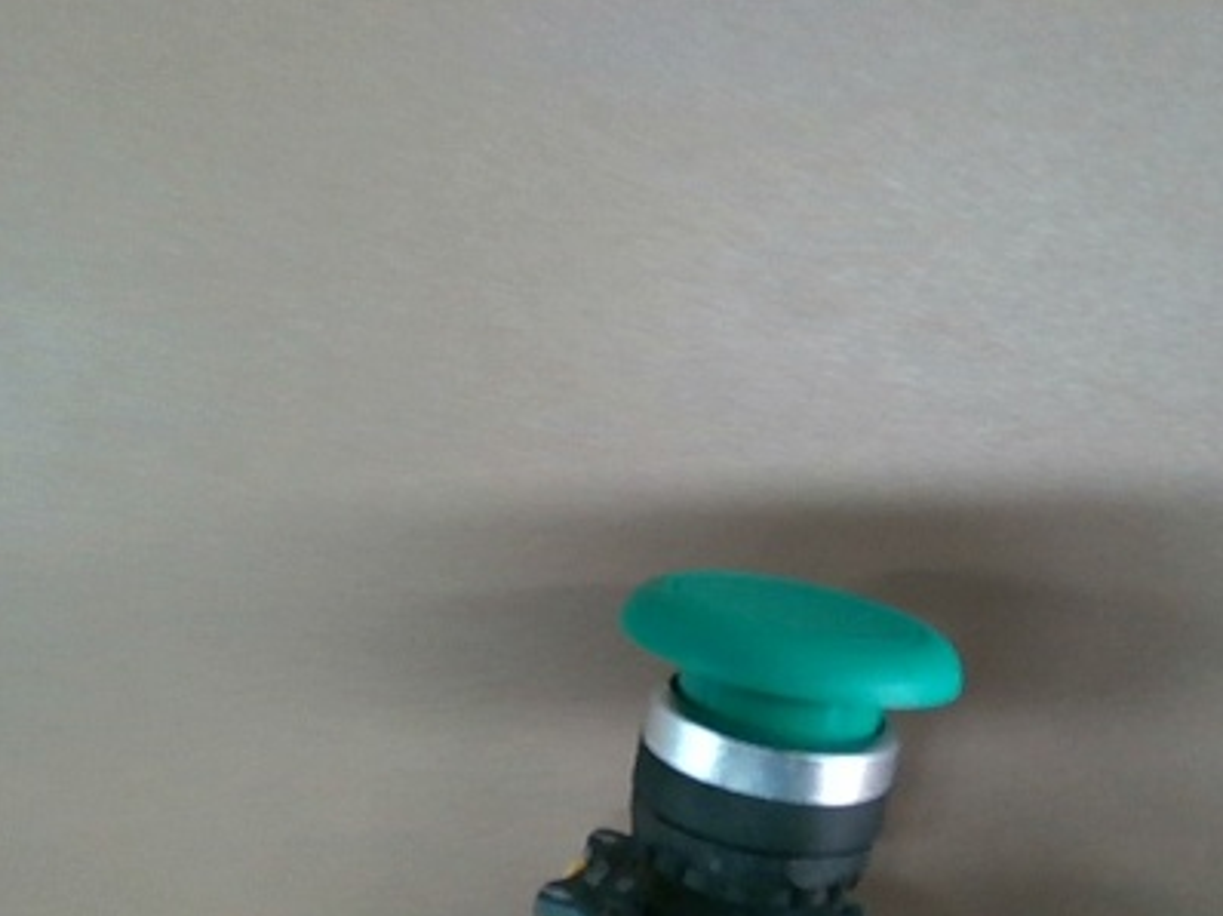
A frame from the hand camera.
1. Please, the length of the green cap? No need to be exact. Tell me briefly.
I'd guess 4 centimeters.
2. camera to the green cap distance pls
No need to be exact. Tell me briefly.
Around 13 centimeters.
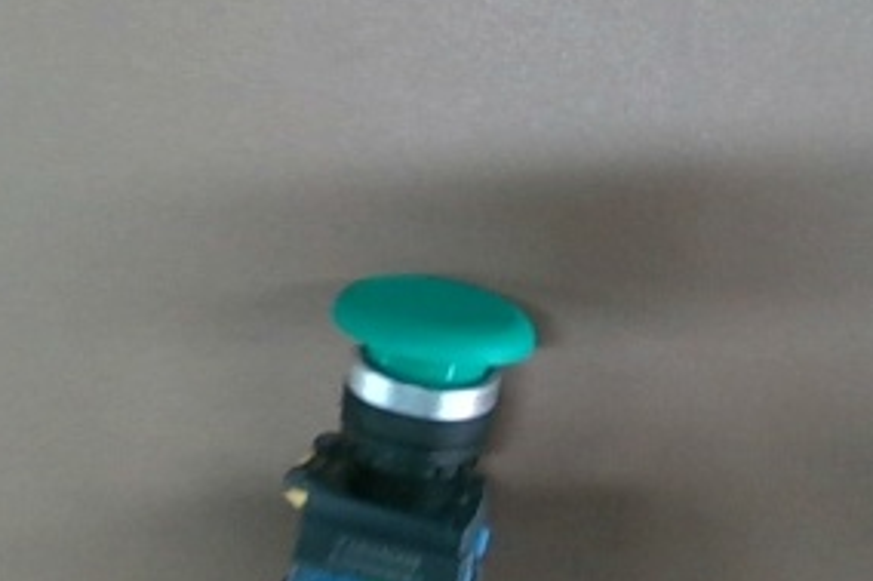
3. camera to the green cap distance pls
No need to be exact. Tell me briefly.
Around 21 centimeters.
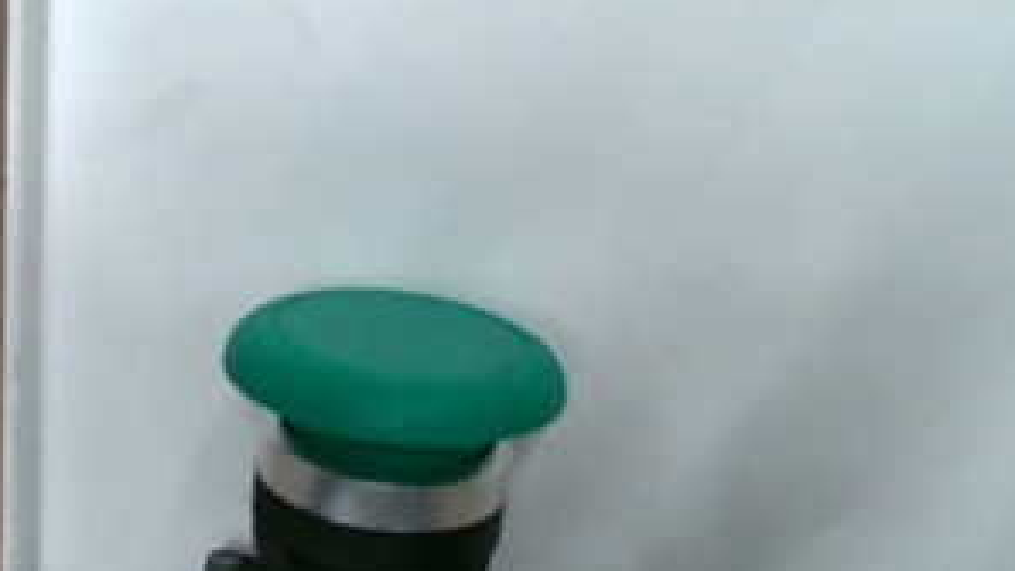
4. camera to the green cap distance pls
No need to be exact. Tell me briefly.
Around 17 centimeters.
